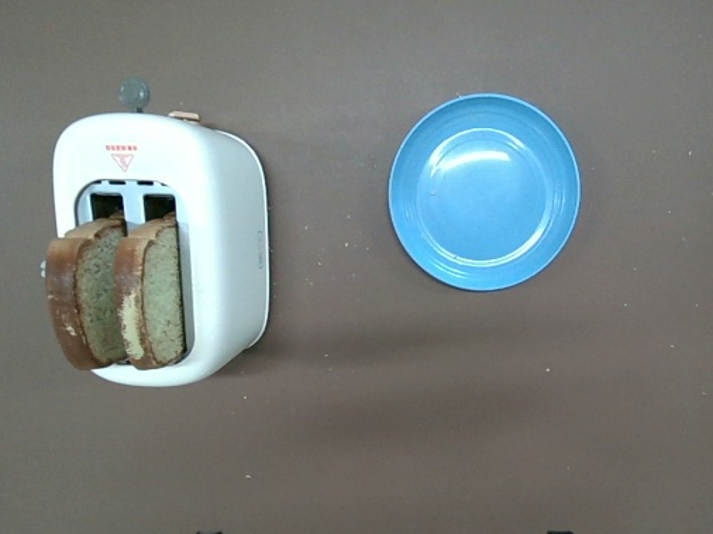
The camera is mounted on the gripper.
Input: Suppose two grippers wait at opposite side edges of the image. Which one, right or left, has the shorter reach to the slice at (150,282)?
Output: left
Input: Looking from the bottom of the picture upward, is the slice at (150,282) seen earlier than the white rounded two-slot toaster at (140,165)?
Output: yes
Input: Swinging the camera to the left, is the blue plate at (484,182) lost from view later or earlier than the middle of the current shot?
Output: earlier
